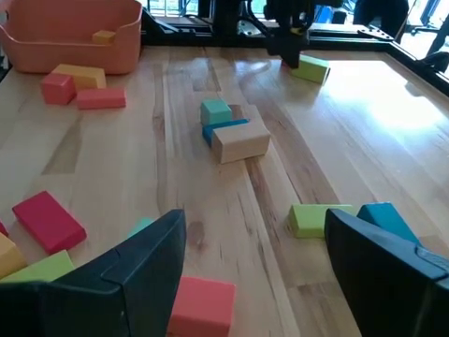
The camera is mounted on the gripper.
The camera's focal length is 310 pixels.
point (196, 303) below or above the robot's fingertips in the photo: below
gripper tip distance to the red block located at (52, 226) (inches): 8
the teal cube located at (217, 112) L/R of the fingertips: left
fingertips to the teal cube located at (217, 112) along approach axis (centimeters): 27
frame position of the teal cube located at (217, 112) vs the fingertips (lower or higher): higher
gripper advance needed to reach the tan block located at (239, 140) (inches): 9
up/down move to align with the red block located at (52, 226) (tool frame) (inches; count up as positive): -3
